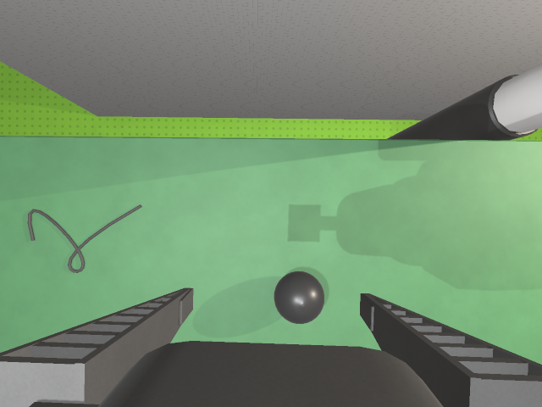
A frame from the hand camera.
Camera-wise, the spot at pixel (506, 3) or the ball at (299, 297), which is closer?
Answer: ball at (299, 297)
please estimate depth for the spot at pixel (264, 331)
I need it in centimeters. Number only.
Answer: 42.5
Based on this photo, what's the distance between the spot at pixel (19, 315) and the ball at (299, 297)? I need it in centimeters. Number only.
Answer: 38.6
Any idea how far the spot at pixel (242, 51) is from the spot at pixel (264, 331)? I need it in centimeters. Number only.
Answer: 65.5
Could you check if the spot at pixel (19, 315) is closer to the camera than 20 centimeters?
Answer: No.
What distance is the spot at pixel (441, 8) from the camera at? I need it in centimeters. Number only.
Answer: 59.0
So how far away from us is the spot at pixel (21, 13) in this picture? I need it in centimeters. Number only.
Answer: 60.3
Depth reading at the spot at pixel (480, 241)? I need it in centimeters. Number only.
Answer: 44.2
